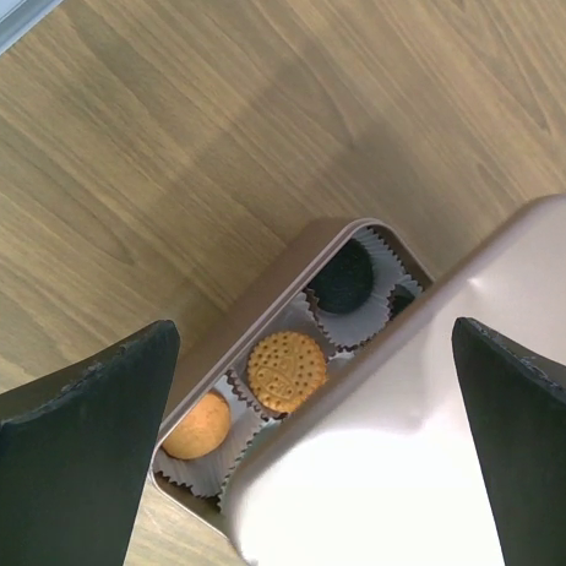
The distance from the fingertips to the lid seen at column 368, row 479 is 5.9 cm.
